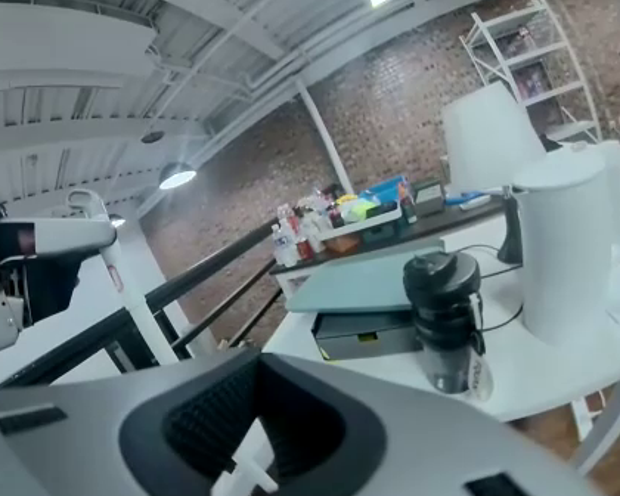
distance from camera to pixel (419, 269) = 0.8 feet
how much farther pixel (391, 105) is than pixel (205, 278) = 5.4 feet
pixel (142, 263) distance to camera = 14.8 feet
camera range to pixel (210, 295) = 15.2 feet
line length pixel (205, 67) to pixel (391, 105) = 7.8 feet
closer to camera (pixel (205, 67) vs pixel (442, 127)) = pixel (205, 67)
